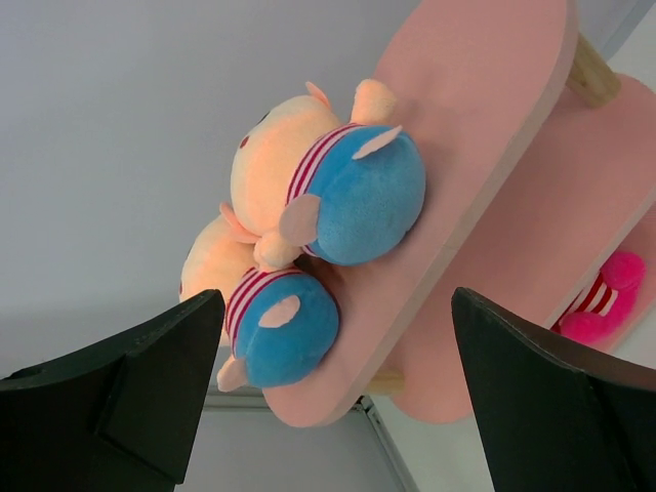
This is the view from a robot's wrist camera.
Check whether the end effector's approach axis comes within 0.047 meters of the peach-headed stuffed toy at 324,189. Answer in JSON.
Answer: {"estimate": true}
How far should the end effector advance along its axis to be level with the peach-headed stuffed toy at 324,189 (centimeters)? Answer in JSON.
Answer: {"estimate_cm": 8.9}
